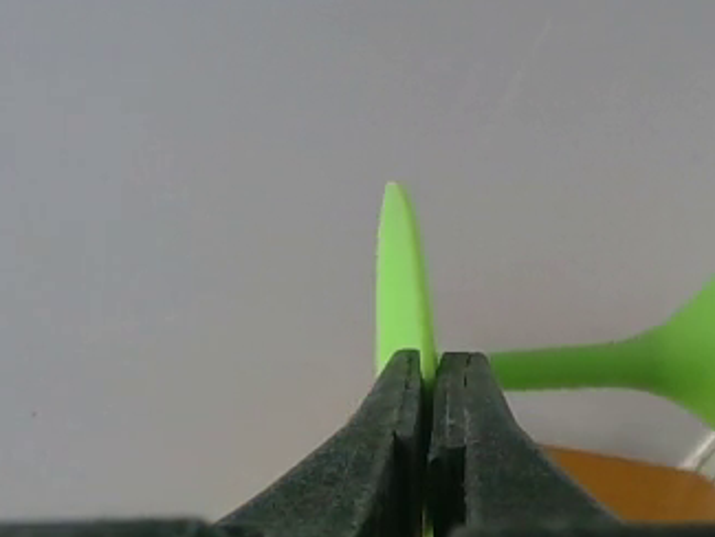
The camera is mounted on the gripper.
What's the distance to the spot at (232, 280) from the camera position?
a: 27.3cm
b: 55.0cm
b
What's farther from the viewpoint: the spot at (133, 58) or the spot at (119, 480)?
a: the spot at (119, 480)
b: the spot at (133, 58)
a
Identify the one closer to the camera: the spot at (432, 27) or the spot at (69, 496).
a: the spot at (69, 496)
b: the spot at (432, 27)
b
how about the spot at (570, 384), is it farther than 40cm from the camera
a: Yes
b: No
b
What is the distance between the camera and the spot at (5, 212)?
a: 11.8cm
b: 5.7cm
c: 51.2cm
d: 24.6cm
c
